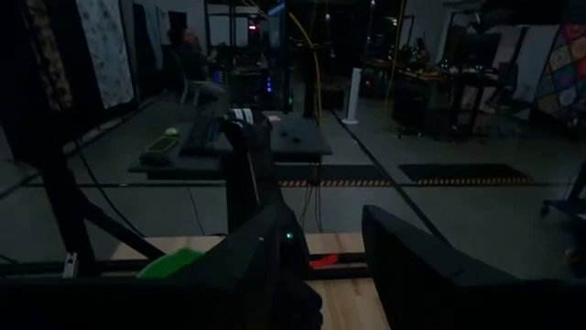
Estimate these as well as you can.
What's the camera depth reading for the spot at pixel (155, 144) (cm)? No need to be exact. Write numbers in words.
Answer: one hundred thirty centimetres
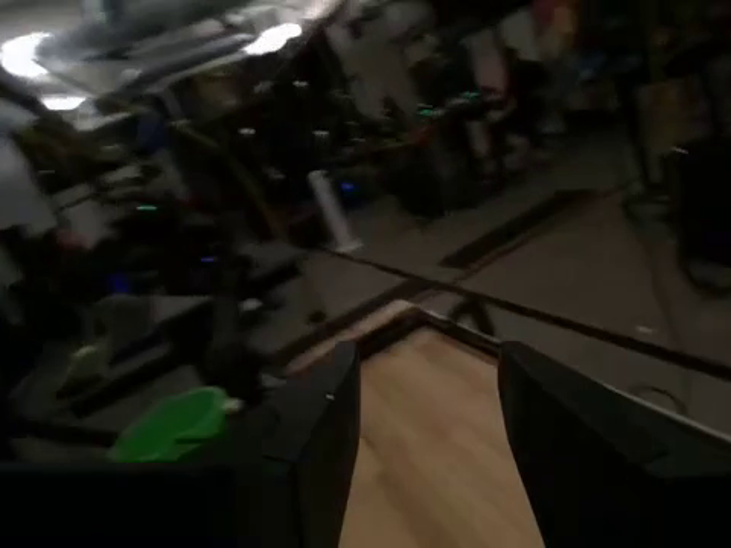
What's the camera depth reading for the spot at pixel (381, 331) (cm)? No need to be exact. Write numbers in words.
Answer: one hundred five centimetres
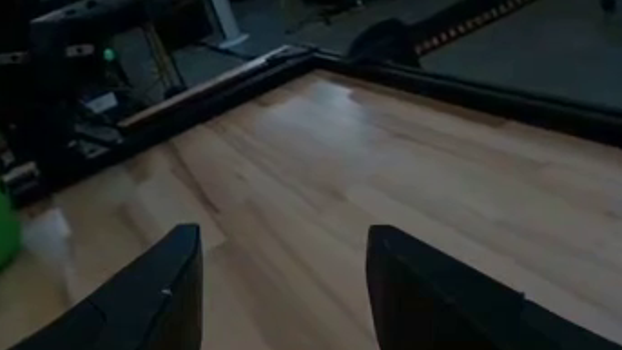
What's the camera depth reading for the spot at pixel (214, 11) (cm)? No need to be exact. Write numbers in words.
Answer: five hundred seventeen centimetres
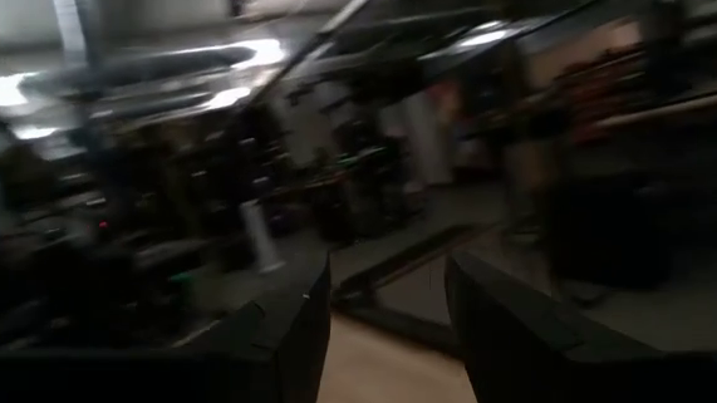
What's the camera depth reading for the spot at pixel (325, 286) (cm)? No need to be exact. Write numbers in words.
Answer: ten centimetres
